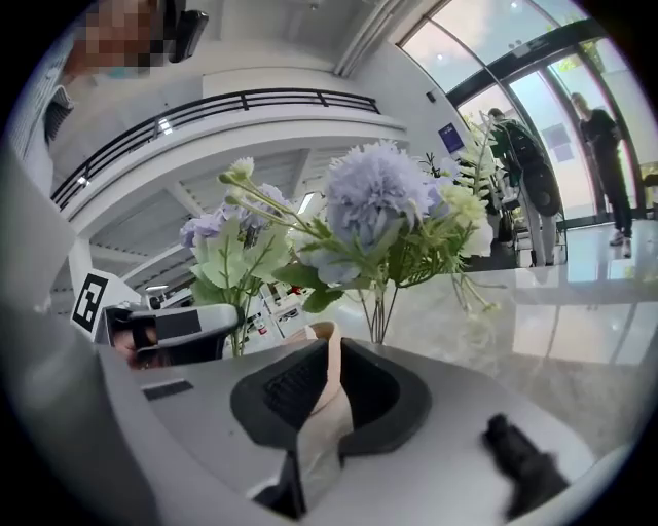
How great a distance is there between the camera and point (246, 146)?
134.0 centimetres

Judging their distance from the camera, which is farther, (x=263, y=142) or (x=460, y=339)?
(x=263, y=142)

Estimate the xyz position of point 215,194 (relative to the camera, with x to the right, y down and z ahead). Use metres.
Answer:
(-2.048, -1.188, 2.220)

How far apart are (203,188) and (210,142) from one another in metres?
1.039

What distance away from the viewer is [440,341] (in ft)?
0.820

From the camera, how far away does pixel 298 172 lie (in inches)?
101.39

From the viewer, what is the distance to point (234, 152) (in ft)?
4.403

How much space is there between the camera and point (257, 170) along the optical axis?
2213mm

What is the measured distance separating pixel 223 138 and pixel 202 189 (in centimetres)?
113.5

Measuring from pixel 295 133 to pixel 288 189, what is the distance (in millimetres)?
1865

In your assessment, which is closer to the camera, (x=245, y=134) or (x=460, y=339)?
(x=460, y=339)

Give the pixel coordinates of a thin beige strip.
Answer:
(327, 386)

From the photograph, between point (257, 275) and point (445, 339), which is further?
point (445, 339)

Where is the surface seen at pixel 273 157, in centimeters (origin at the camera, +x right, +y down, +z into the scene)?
(-92.6, -166.4, 211.0)

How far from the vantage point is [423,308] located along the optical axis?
382 mm

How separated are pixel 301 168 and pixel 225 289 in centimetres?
285.6

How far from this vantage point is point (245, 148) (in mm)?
1363

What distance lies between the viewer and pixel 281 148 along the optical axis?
164.0cm
